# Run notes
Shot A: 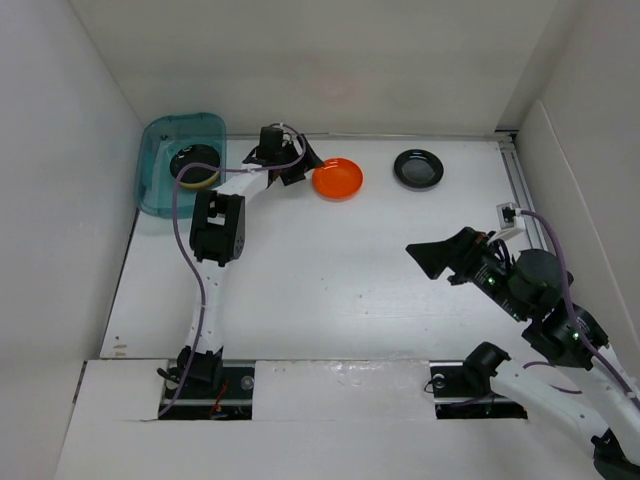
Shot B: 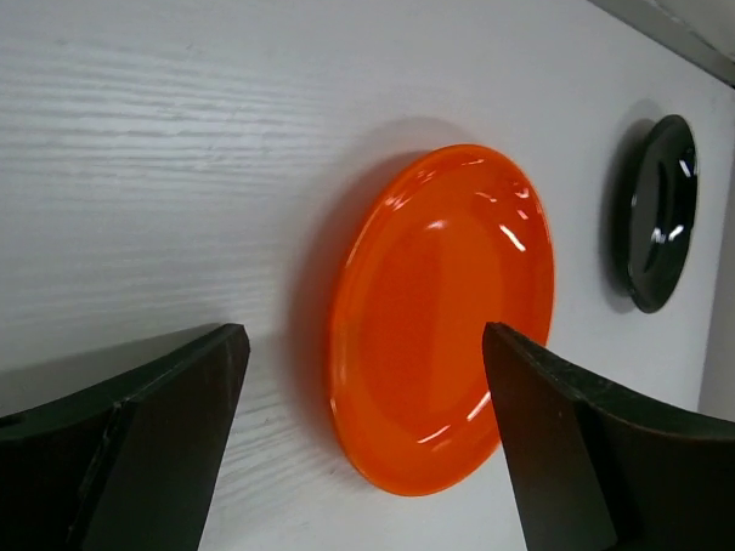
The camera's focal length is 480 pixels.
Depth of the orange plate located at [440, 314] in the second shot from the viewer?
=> 21.1 cm.
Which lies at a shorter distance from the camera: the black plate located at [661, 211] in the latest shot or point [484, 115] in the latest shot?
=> Point [484, 115] in the latest shot.
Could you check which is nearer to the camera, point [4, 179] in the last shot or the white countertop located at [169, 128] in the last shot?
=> Point [4, 179] in the last shot.
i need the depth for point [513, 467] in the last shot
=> 11.6 cm.
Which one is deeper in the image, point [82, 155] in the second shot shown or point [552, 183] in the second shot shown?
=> Point [552, 183] in the second shot shown.
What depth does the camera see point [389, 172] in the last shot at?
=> 18.6 cm.
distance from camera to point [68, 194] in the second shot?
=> 11.8 cm.
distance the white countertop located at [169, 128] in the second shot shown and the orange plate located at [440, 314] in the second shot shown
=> 13.1 cm.
